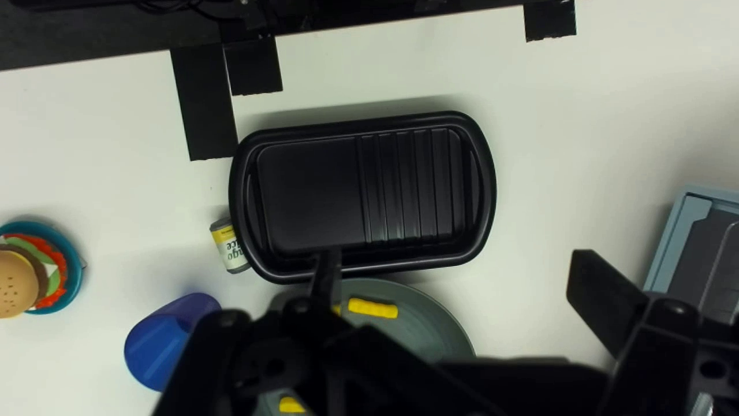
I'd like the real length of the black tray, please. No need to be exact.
Best guess, 26 centimetres.
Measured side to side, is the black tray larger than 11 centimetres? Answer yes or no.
Yes.
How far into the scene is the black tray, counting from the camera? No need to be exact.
Its depth is about 44 centimetres.
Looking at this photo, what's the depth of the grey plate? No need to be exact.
Roughly 47 centimetres.
